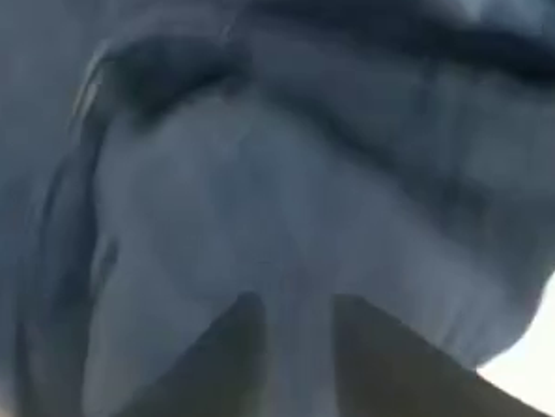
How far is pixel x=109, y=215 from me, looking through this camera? Roughly 15.3 cm.
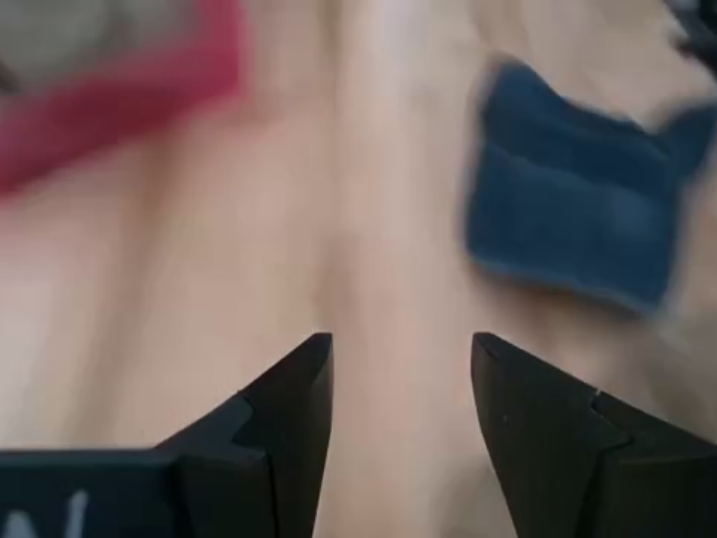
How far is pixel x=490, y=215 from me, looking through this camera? Roughly 30.3 cm.
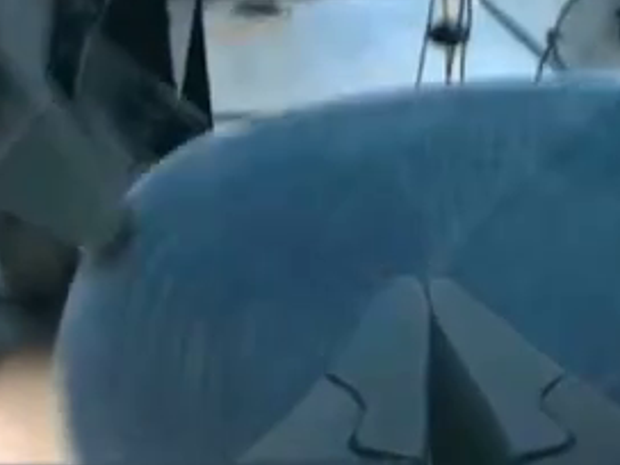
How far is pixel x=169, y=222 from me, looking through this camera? Roughly 15.5 cm.
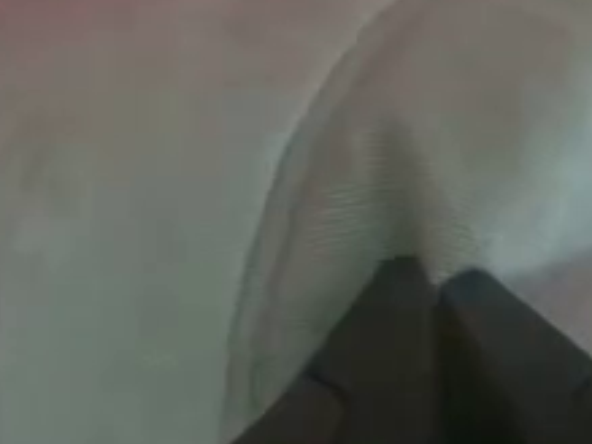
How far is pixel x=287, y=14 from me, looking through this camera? Roughly 12.7 cm.
